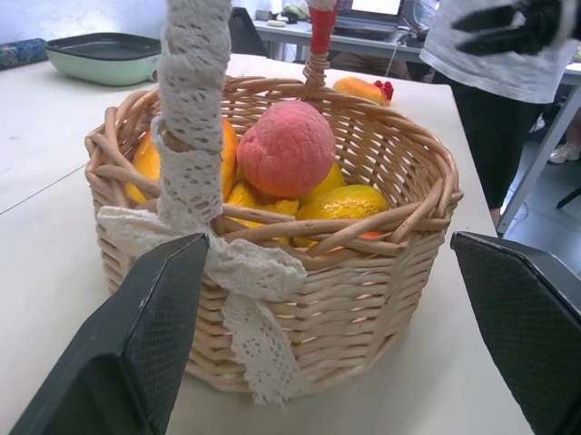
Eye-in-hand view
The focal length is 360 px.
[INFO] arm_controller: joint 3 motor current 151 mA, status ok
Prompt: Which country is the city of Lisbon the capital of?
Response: Lisbon is the capital of Portugal.

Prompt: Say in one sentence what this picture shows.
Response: A lace-trimmed wicker basket of colourful fruit-like items stands on a white table, with dark gripper fingers on either side.

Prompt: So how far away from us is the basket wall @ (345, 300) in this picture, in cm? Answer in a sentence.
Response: The camera sees the basket wall @ (345, 300) at a depth of 13.6 cm.

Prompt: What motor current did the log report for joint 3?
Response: 151 mA

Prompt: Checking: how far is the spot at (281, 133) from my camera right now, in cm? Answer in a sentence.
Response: The depth at the spot at (281, 133) is 18.7 cm.

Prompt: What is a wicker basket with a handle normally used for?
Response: Holding and carrying things

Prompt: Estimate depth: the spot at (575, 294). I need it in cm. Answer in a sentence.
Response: The z-distance from the camera to the spot at (575, 294) is 6.2 cm.

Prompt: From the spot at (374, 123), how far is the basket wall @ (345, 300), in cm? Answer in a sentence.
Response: The vector from the spot at (374, 123) to the basket wall @ (345, 300) has a length of 15.6 cm.

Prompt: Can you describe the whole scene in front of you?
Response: A woven wicker basket with white lace tied around its handle sits on a white table between two dark gripper fingers. It holds a round pinkish-red item and several yellow and orange ones that look like fruit. Behind it are a light green pan-like dish, more tables and a screen.

